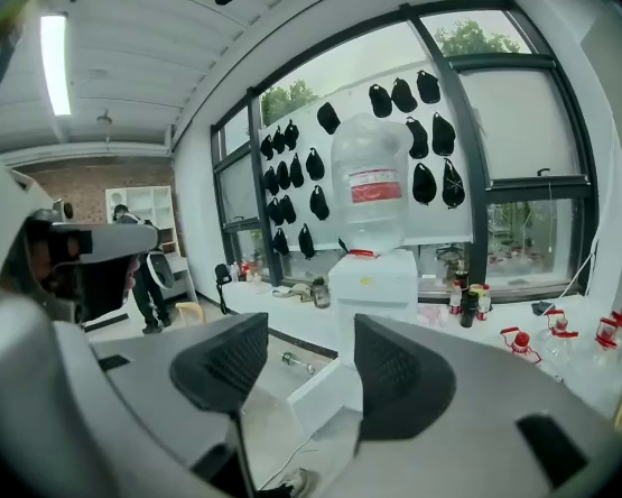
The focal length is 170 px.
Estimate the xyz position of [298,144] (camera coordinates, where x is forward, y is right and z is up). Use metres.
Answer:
(1.272, -0.109, 0.883)

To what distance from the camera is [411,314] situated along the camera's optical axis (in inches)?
19.25

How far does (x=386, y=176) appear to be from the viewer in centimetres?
47.8

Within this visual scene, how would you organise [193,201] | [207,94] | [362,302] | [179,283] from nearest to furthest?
1. [362,302]
2. [207,94]
3. [193,201]
4. [179,283]

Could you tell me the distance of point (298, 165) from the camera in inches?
51.83

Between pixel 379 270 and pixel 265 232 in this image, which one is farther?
pixel 265 232

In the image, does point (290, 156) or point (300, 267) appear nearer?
point (290, 156)

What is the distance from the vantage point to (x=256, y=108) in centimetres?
139.8

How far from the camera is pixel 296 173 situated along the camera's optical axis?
1.34 metres

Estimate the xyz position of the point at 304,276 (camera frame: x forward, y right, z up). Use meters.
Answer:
(1.610, -0.064, -0.263)

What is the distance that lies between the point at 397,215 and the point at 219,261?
7.363ft

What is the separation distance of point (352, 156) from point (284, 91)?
1.47 metres

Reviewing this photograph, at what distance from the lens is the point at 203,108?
4.924 ft

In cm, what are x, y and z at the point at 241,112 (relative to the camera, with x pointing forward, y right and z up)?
(160.8, -86.4, 163.9)

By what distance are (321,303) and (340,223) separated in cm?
75.4

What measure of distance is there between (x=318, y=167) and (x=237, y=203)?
1136 mm

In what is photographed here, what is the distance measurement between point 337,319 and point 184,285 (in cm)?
296.0

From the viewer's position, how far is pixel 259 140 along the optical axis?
1.47 metres

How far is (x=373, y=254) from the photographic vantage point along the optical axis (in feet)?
1.83

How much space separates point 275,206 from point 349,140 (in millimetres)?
1154

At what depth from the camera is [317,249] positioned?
56.46 inches

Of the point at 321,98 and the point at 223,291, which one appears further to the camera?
the point at 223,291

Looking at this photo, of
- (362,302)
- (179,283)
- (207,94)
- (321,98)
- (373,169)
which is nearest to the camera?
(373,169)
